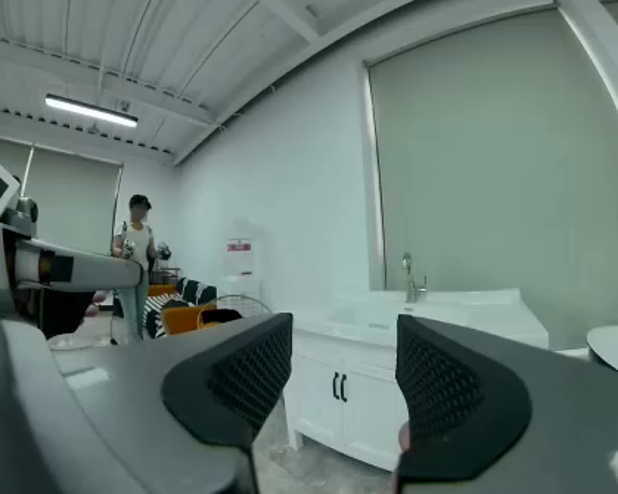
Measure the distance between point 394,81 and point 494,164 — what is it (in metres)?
0.908

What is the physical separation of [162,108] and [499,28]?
10.482ft

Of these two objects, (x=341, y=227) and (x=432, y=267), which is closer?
(x=432, y=267)

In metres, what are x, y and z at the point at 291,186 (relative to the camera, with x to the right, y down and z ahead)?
(-0.143, -0.458, 1.669)

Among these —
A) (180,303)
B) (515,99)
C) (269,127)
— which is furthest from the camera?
(180,303)

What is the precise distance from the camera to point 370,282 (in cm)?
125.0

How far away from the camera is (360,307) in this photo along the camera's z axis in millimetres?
1139

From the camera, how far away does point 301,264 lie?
159.4cm

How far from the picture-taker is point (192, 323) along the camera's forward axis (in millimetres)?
1899

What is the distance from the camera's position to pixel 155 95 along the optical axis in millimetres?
1956

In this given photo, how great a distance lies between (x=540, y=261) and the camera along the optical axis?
737 millimetres

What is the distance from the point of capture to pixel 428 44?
3.289ft

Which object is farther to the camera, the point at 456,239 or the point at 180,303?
the point at 180,303

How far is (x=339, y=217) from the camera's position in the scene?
136.1 cm

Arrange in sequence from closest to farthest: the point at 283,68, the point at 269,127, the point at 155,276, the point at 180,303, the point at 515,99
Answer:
the point at 515,99
the point at 283,68
the point at 269,127
the point at 180,303
the point at 155,276

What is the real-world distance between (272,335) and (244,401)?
0.027 meters

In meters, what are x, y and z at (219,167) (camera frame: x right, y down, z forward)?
(-1.136, -0.946, 2.601)

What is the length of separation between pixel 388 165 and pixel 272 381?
55.69 inches

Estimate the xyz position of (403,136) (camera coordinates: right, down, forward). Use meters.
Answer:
(0.584, -0.691, 1.199)

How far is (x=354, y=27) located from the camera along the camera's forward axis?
3.558 ft

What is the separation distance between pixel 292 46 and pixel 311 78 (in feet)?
1.162

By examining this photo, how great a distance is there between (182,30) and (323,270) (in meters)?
2.252

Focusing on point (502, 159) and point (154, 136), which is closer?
point (502, 159)
